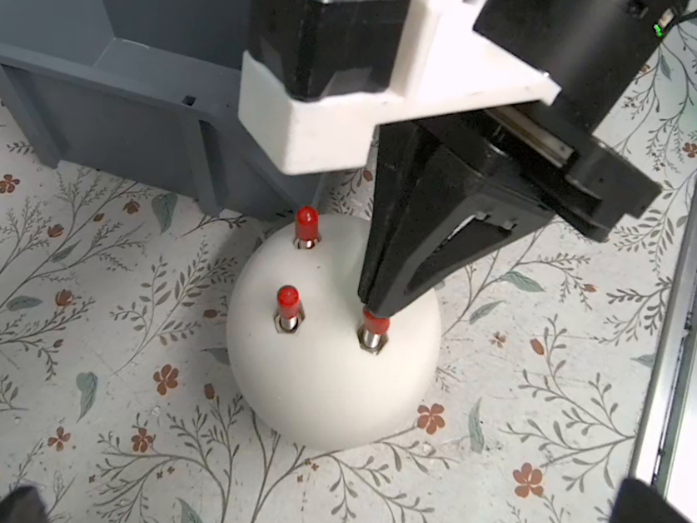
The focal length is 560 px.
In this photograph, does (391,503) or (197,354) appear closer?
(391,503)

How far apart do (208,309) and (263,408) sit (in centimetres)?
11.4

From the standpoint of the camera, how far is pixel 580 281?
0.416 m

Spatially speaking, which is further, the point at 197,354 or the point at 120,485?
the point at 197,354

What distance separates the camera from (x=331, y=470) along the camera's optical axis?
0.350 metres

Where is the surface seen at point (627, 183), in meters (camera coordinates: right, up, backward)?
(0.086, 0.023, -0.177)

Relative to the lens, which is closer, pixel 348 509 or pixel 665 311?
pixel 348 509

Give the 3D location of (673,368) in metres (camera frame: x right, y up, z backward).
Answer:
(0.214, -0.064, -0.394)

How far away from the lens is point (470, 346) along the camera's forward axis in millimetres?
390

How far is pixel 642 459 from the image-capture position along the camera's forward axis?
0.366 meters

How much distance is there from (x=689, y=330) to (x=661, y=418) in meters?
0.072

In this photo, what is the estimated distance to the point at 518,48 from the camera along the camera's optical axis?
7.02 inches

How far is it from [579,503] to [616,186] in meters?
0.238

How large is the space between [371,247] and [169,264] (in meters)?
0.222

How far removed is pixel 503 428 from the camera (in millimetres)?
368

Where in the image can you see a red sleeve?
(375, 321)

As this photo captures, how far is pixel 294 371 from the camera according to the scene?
271mm

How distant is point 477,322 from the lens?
1.304 feet
